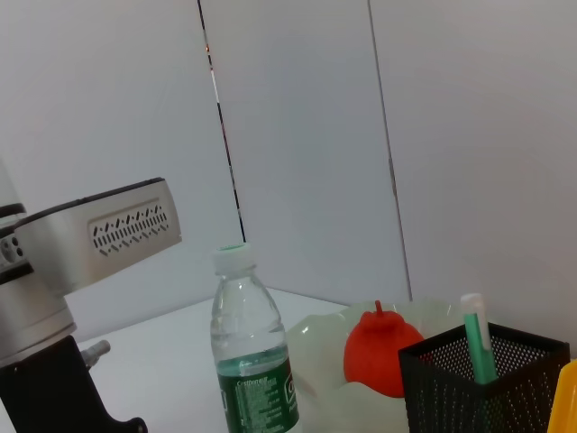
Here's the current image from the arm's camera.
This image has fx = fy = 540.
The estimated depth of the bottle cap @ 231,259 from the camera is 41.8 centimeters.
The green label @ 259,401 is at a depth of 41.8 centimeters.
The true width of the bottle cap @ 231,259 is 1.9 centimeters.
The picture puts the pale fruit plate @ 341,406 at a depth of 45.2 centimeters.
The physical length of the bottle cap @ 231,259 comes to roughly 3.0 centimeters.
